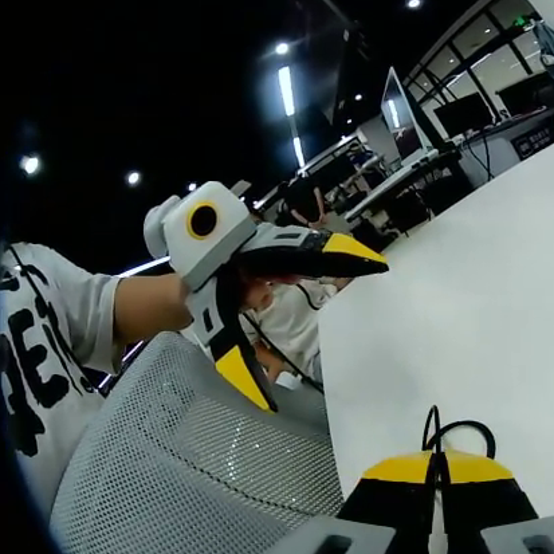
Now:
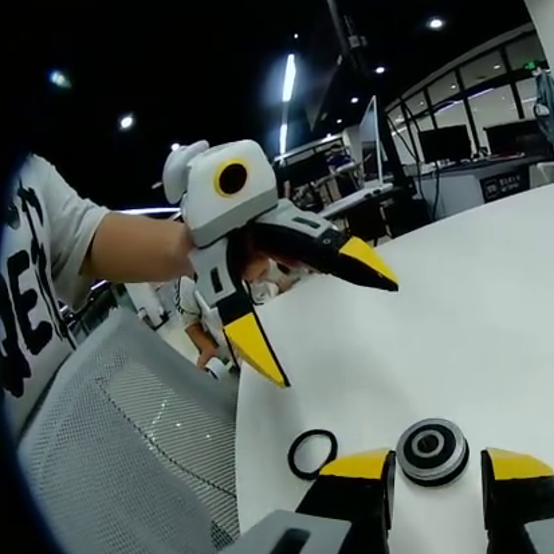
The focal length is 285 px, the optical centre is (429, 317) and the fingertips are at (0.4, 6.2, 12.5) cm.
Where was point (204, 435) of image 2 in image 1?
[285, 451]
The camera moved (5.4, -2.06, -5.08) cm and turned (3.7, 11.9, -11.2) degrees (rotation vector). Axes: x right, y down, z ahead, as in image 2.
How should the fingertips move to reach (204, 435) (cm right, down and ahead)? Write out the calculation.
In image 1: (285, 451)
Lens distortion: too large to triangulate
Depth ≈ 19.9 cm
Right of the camera ≈ -22.4 cm
Down from the camera ≈ 11.8 cm
From the fingertips = (right, down, depth) - fingertips = (-22.4, 11.8, 19.9) - (0.4, 6.2, 12.5) = (-22.8, 5.6, 7.4) cm
If I closed now, would that point be between the fingertips? no
